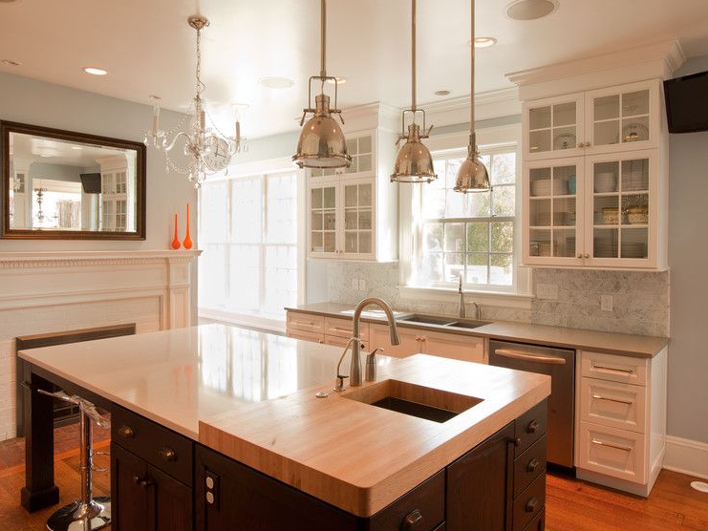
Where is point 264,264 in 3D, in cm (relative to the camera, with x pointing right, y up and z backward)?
(-107, 2, -618)

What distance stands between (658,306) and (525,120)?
150 cm

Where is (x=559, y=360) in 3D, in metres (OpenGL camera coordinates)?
(1.26, -0.58, -3.14)

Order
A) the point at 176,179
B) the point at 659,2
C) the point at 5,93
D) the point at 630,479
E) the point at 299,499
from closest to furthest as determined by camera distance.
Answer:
the point at 299,499 < the point at 659,2 < the point at 630,479 < the point at 5,93 < the point at 176,179

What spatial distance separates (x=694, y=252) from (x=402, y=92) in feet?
7.68

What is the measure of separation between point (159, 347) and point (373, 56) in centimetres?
216

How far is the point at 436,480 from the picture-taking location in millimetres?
1426

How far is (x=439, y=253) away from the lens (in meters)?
4.50

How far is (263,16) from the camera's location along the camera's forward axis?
8.82ft

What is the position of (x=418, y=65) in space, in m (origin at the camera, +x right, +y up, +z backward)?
(0.43, 1.32, -3.34)

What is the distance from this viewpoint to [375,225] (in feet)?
14.4

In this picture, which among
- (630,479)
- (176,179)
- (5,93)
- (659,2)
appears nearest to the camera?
(659,2)

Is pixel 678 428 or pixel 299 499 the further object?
pixel 678 428

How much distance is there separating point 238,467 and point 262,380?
0.70m

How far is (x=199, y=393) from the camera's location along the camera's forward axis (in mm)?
2009

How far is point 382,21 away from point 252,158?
359 centimetres

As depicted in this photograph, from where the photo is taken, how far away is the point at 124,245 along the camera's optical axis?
4.46 m

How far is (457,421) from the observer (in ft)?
5.24

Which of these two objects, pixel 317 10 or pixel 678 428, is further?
pixel 678 428

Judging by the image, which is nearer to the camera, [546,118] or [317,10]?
[317,10]

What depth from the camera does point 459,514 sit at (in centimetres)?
156

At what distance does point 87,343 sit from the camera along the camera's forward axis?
2930 millimetres

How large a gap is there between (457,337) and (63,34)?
3.07 m
